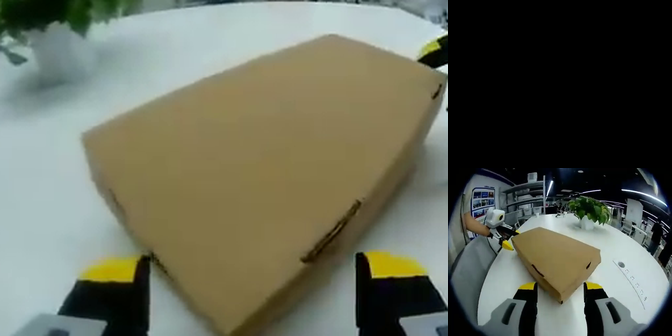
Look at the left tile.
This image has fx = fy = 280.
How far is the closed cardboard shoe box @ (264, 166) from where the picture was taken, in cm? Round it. 13
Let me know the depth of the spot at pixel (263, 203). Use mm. 115
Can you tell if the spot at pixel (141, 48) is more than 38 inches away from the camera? no
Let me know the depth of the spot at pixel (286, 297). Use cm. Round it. 10
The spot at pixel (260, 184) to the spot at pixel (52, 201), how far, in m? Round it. 0.23
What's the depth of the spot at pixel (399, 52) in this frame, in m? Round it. 0.49
